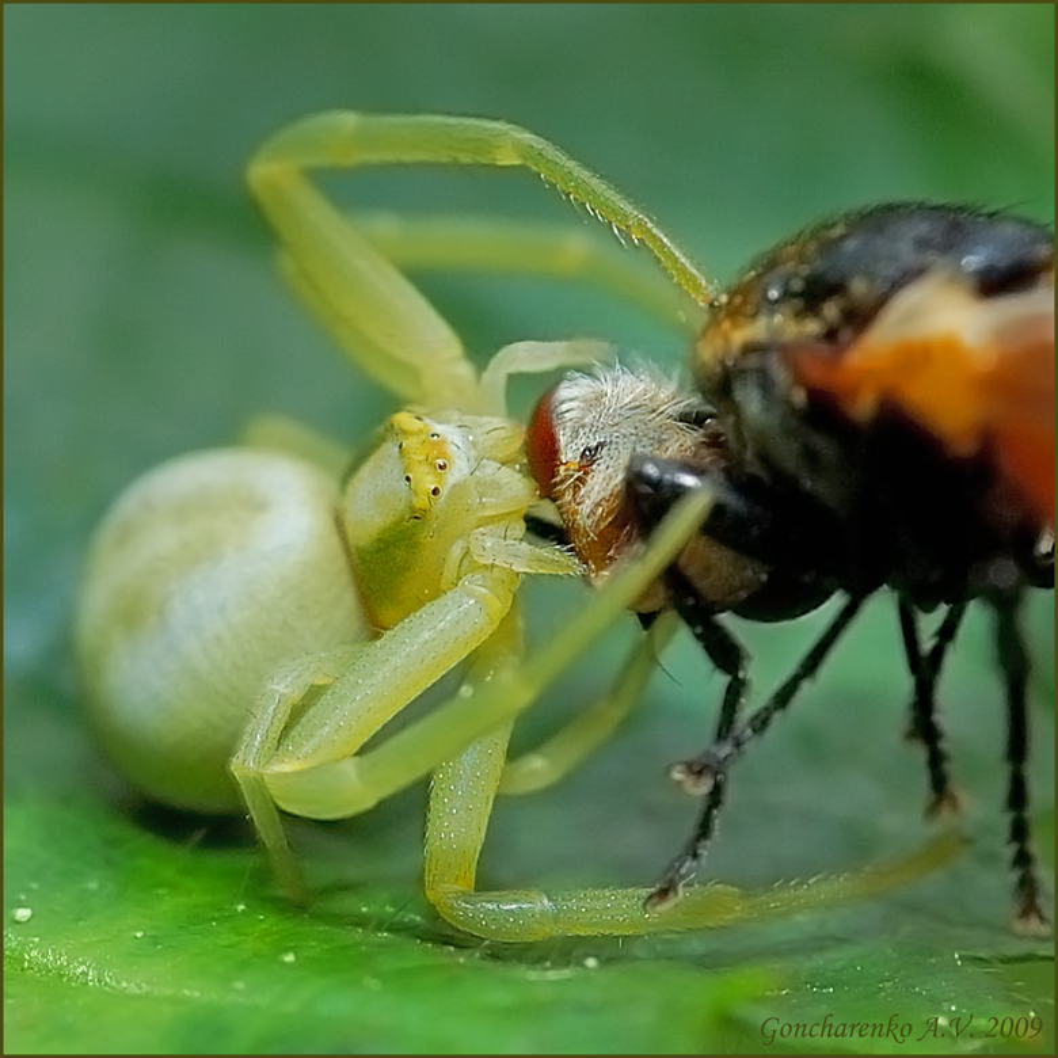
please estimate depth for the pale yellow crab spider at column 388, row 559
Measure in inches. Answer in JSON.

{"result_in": 1.4}

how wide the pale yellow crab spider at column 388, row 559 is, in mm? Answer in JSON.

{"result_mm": 12}

